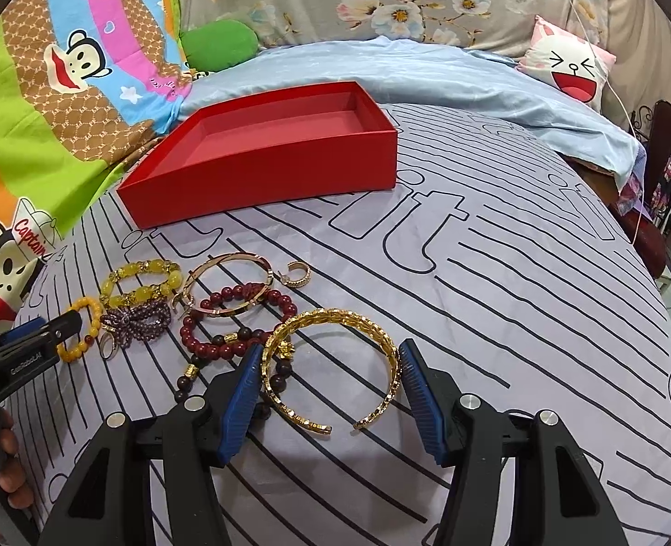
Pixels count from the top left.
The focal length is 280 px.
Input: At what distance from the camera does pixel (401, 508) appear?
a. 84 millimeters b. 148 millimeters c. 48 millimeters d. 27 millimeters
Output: a. 84 millimeters
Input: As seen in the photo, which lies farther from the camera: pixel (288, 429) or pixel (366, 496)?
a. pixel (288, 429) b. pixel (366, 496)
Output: a. pixel (288, 429)
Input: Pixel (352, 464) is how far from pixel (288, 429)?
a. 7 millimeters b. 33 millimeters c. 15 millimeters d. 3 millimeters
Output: b. 33 millimeters
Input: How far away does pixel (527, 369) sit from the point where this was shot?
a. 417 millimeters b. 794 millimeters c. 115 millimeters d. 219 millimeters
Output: c. 115 millimeters
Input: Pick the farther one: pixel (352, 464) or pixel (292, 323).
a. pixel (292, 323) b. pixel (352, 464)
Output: a. pixel (292, 323)
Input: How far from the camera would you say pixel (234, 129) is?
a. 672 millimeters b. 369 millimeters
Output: b. 369 millimeters
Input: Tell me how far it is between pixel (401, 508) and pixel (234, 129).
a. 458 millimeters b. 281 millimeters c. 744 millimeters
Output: a. 458 millimeters
